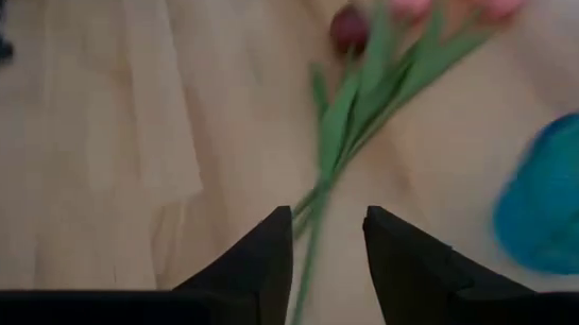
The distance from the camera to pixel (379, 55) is 27.4 centimeters.
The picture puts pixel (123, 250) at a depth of 25.1 centimeters.
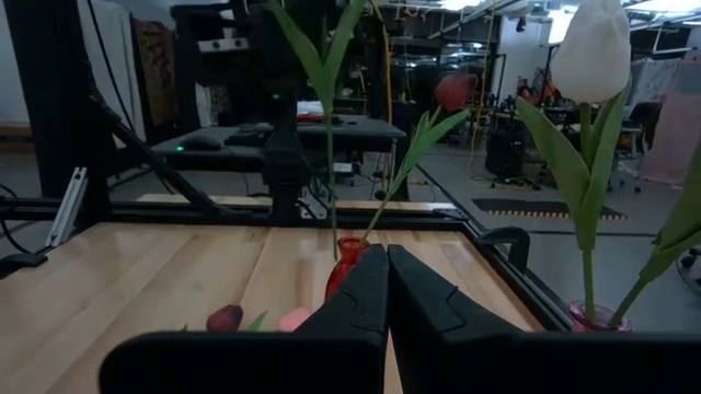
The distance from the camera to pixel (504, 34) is 477.0 centimeters.
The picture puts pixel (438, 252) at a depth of 62.6 centimeters.
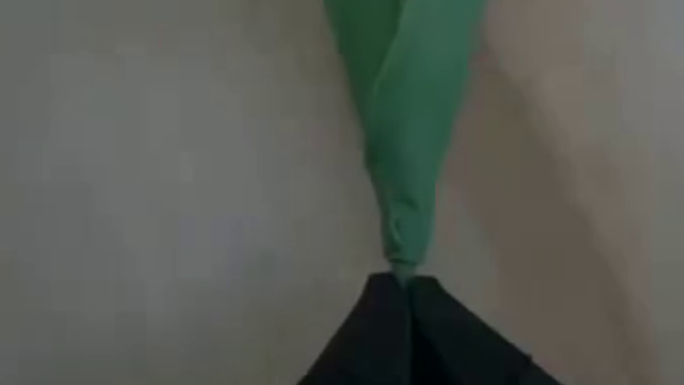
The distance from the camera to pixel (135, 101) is 12.6 centimeters.
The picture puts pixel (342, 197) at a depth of 12.8 centimeters.
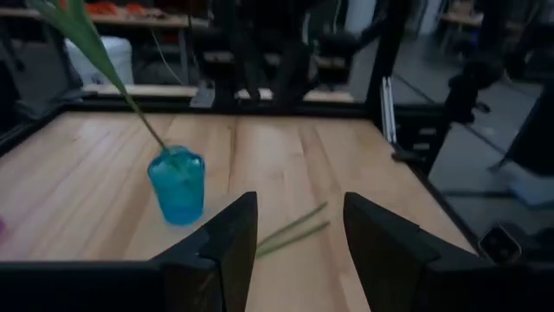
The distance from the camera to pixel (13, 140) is 50.3 centimeters.
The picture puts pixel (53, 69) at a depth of 307.0 centimeters.
